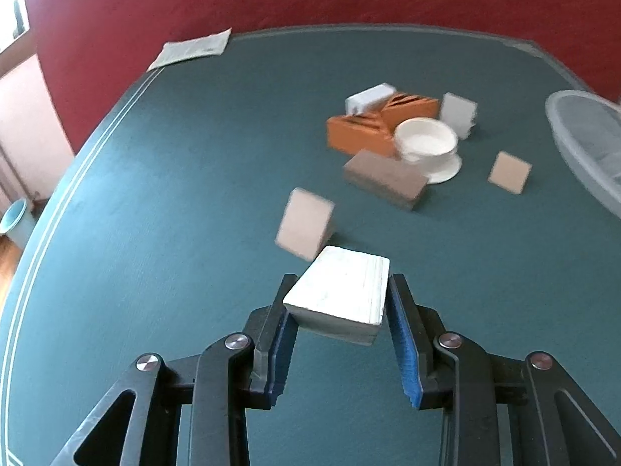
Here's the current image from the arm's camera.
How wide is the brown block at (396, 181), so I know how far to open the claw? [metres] About 0.03 metres.
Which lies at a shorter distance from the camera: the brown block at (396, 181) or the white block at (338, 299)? The nearer one is the white block.
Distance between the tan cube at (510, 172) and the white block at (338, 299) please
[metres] 0.21 metres or so.
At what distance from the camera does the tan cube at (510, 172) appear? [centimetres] That's 24 centimetres.
